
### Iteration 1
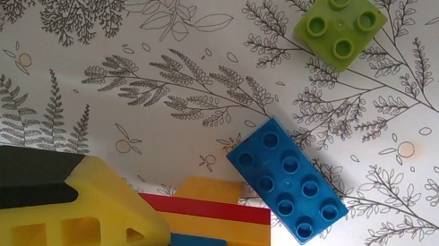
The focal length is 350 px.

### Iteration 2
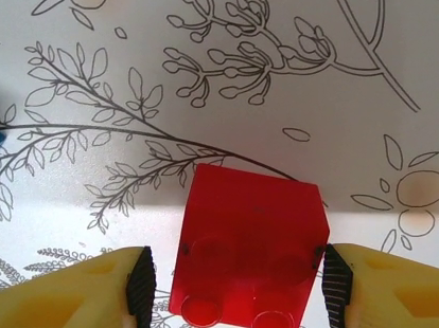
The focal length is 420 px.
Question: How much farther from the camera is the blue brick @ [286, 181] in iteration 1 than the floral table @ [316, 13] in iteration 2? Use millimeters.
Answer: 88 millimetres

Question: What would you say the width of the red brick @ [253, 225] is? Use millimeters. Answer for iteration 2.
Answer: 31 millimetres

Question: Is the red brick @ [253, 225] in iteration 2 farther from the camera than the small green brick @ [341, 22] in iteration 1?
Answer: no

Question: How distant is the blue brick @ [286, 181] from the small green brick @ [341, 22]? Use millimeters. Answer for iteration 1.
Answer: 80 millimetres

